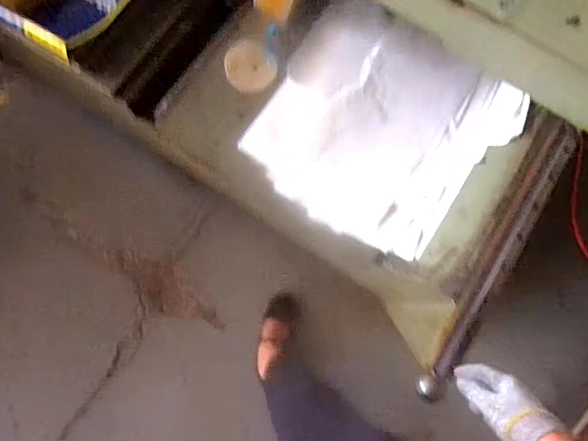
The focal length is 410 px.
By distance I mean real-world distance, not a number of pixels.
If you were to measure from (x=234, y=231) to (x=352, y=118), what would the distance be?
58.0cm

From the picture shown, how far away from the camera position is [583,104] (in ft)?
2.449

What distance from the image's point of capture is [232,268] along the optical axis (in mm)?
1253

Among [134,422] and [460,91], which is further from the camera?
[134,422]

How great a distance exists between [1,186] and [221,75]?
0.973 metres

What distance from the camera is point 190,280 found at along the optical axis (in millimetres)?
1250

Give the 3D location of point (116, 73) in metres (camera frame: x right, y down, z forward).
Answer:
(-0.394, -0.328, 0.902)

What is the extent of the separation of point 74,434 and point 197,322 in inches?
17.57

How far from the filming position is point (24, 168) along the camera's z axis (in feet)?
4.347

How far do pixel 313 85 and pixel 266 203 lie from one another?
10.74 inches

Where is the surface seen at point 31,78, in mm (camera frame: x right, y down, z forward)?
(-901, -487, 1393)

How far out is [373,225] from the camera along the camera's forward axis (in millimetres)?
798

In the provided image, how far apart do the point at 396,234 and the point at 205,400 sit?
799 mm

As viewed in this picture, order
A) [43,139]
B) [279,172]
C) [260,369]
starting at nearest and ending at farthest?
[279,172] < [260,369] < [43,139]

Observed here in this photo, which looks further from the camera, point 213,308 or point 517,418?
point 213,308

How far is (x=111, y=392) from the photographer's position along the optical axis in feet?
3.866

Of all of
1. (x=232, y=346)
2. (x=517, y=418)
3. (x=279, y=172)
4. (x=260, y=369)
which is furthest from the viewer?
(x=232, y=346)

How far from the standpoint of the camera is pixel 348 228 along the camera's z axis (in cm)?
79.0

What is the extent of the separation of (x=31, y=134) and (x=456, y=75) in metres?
1.400

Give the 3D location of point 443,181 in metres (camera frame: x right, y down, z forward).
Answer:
(0.299, -0.079, 0.812)

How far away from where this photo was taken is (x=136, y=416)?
1180mm

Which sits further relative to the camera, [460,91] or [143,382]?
[143,382]

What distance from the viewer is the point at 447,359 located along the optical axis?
0.646m
